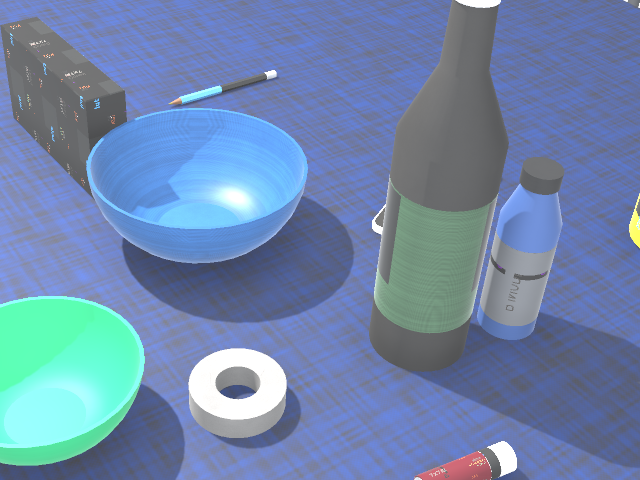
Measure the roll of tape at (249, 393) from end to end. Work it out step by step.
Real span: about 6.7 cm
Opposite edges: (189, 393), (285, 393)
Span in the image = 285 - 189 = 96 px
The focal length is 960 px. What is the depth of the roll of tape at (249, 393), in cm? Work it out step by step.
Depth = focal length * real span / span in the image = 960 * 6.7 / 96 = 67.0 cm
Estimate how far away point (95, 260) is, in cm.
80.8
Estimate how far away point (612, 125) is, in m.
1.048
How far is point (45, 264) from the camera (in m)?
0.800
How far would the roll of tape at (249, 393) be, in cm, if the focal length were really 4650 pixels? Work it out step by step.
Depth = focal length * real span / span in the image = 4650 * 6.7 / 96 = 324.5 cm
